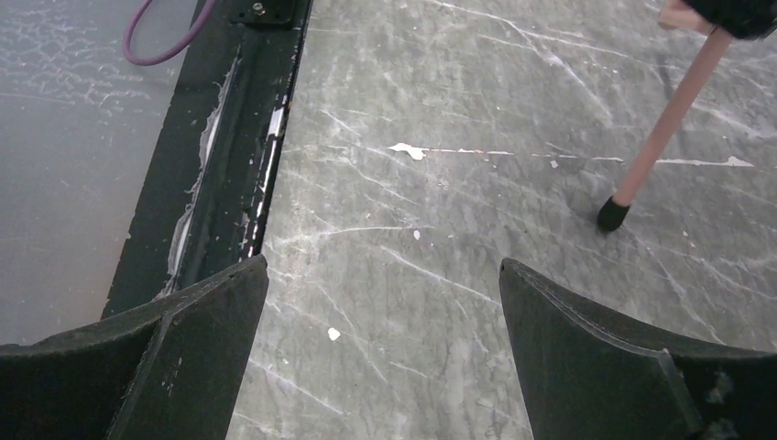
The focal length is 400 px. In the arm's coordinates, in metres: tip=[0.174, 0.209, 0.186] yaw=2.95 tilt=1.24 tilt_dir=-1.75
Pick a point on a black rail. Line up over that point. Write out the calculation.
Black rail: pixel (229, 165)
Going straight down, the gripper lands at: (397, 324)
Error right in the picture ≈ -0.159 m
Error up in the picture ≈ 0.145 m
Picture right, in the arm's axes = (cos(yaw), sin(yaw)) = (cos(2.95), sin(2.95)) = (-0.982, 0.190)
Picture up, in the arm's axes = (-sin(yaw), cos(yaw)) = (-0.190, -0.982)
Move = error right · picture right + error up · picture up = -0.159 · (-0.982, 0.190) + 0.145 · (-0.190, -0.982) = (0.129, -0.173) m
New position = tip + move = (0.174, 0.209) + (0.129, -0.173) = (0.303, 0.036) m
Distance to move = √(0.129² + (-0.173)²) = 0.216 m
Lined up before the move (within 0.02 m)? 0.216 ≥ 0.02, so no
